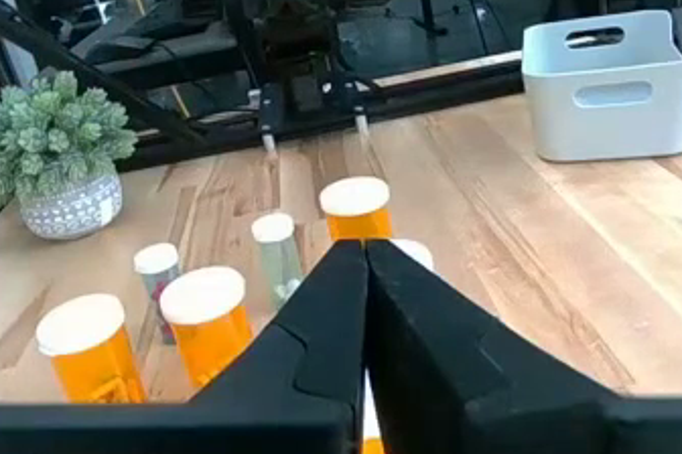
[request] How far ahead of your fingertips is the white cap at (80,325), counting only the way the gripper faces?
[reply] 195 millimetres
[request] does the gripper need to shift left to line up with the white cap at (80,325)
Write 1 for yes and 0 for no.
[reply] 1
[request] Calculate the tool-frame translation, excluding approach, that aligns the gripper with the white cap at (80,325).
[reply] left 132 millimetres / down 150 millimetres
